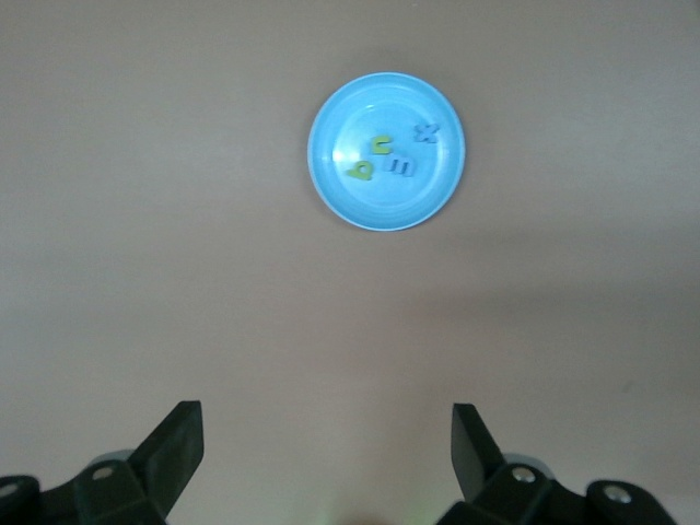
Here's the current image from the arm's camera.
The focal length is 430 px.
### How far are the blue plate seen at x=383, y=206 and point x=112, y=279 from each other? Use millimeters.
415 millimeters

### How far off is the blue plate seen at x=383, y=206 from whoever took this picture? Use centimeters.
57.4 centimeters

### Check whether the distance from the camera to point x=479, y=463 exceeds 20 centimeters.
no

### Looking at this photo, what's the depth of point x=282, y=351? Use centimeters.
63.0 centimeters

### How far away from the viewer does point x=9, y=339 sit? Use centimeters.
65.5 centimeters

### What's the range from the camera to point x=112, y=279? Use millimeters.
626 millimeters

